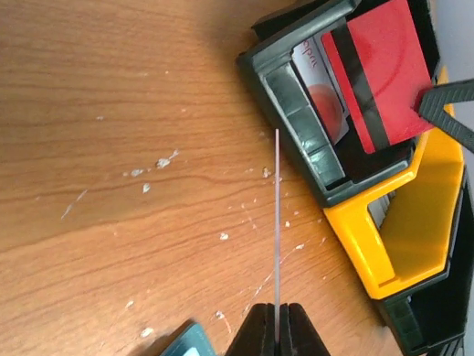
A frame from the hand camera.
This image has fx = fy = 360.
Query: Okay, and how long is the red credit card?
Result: around 0.084 m
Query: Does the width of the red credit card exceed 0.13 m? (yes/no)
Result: No.
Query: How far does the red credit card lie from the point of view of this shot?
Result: I'd estimate 0.224 m.
